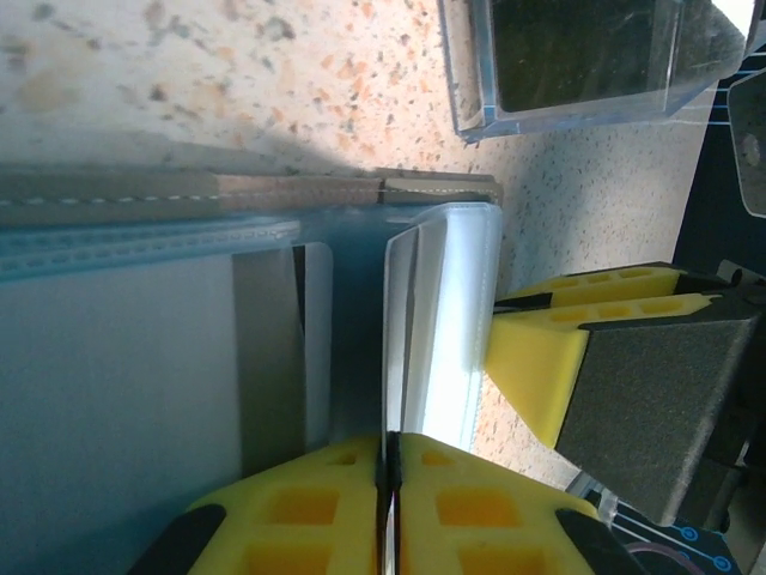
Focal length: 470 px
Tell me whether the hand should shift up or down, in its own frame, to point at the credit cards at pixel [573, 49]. up
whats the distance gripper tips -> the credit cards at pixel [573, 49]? 10.0 centimeters
